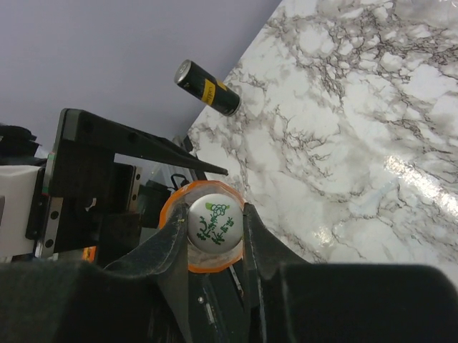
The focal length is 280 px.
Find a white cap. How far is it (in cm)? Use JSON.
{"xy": [215, 217], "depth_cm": 14.4}
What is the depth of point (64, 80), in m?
0.637
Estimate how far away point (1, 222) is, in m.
0.168
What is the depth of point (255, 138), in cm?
55.2
